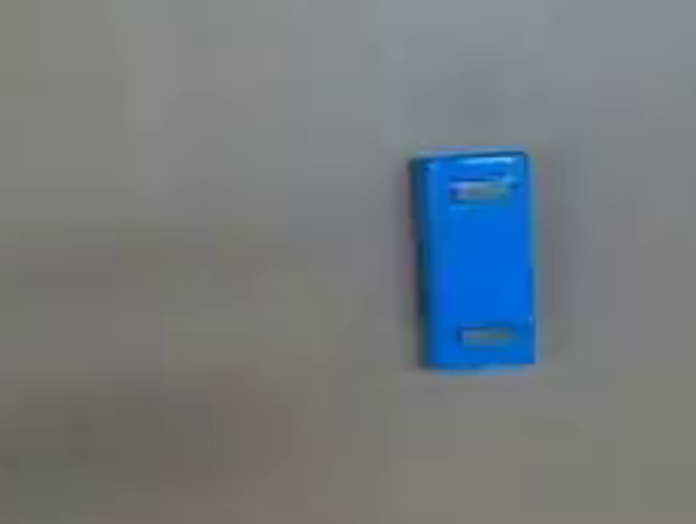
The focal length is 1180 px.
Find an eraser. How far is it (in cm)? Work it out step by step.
Position in the image: (473, 255)
Endpoints: (472, 153), (476, 371)
Size in the image = sqrt((476 - 472)^2 + (371 - 153)^2) = 218 px
Real size: about 10.9 cm
Distance = focal length * real size / size in the image = 1180 * 10.9 / 218 = 59.0 cm
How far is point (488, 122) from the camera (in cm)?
60.1
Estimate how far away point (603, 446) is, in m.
0.62
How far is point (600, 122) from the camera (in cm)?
60.3
